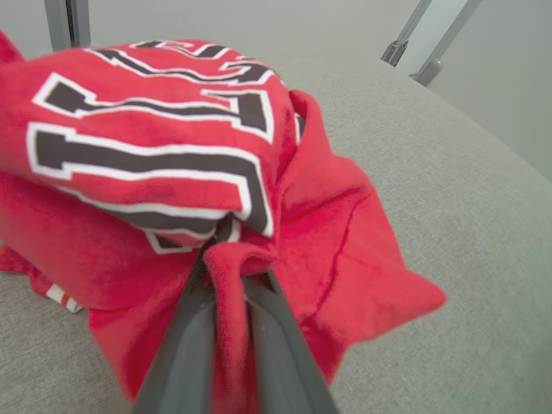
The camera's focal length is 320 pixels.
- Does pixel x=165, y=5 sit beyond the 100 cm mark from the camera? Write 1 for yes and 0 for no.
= 0
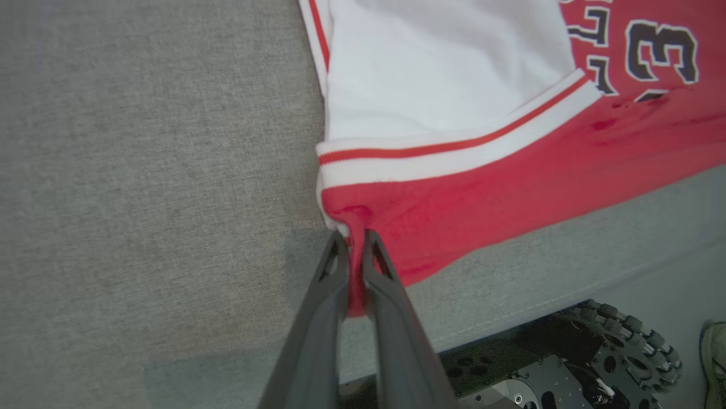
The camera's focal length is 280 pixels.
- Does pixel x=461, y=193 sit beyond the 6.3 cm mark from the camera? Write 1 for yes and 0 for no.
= 1
